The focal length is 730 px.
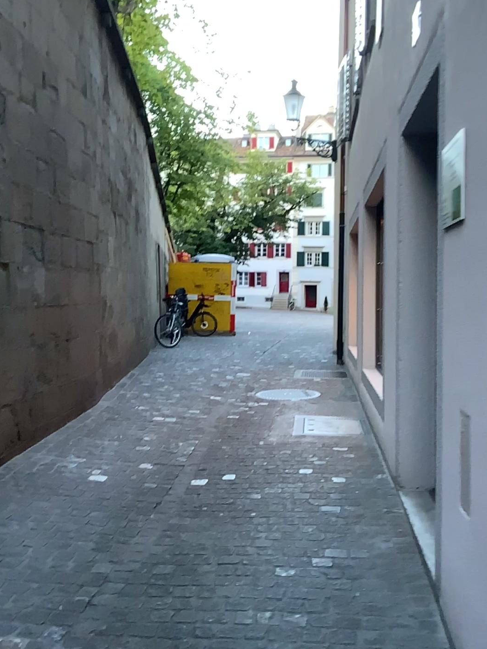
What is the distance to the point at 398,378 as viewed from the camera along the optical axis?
4.53 metres

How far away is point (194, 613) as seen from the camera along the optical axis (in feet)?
9.33

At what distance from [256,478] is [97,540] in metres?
1.27

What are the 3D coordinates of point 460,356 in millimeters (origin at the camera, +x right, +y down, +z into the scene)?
(689, 102, 2331)

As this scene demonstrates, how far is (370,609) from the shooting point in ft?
9.29

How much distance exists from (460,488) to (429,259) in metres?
1.85

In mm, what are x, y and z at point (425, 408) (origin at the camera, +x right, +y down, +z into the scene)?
(1025, 471, 4148)

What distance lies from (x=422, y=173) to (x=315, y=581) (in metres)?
2.19

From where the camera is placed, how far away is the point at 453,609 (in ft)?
8.10

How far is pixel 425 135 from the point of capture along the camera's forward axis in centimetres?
364

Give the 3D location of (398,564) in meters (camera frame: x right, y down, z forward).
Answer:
(0.67, 1.03, 3.24)

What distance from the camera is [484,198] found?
2.02 m

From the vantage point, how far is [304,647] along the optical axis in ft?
8.45

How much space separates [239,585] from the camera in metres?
3.07

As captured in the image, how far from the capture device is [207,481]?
451 centimetres
